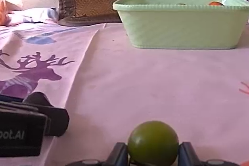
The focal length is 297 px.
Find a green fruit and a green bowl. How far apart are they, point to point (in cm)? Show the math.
Green fruit: pixel (153, 148), depth ~ 13.6 cm
Green bowl: pixel (184, 28), depth ~ 33.3 cm
Offset across the image ~ 9.9 cm
Depth offset = 33.3 - 13.6 = 19.7 cm
Distance = sqrt(offset across the image**2 + depth offset**2) = sqrt(9.9**2 + 19.7**2) = 22.0 cm
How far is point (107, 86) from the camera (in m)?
0.255
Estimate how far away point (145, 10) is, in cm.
32.3
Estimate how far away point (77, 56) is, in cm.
33.1
